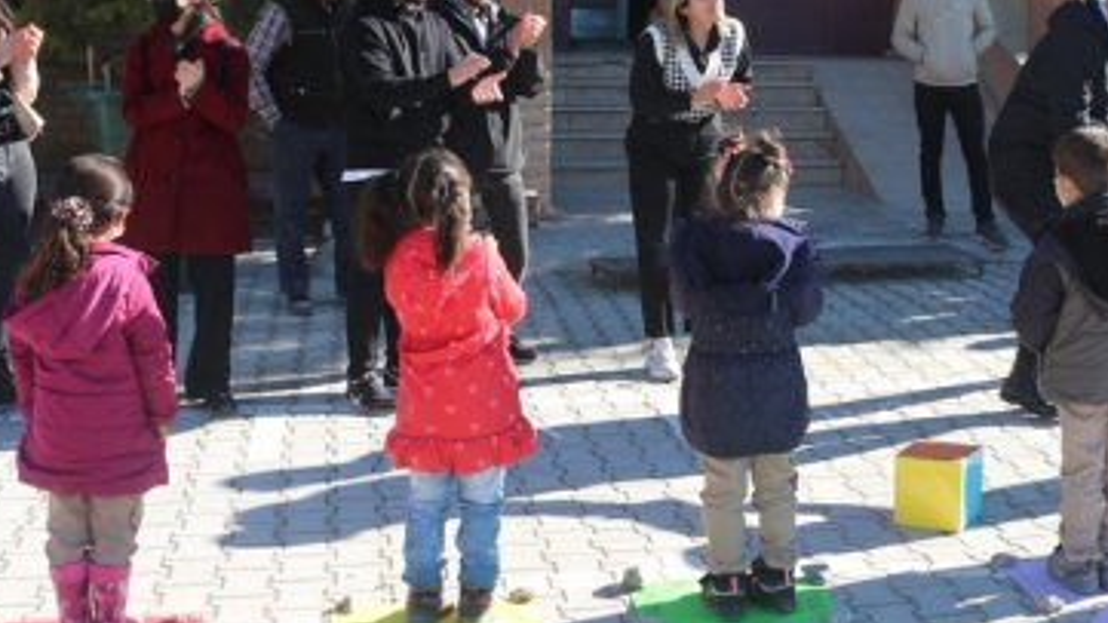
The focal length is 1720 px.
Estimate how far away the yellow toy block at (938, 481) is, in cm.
529.3
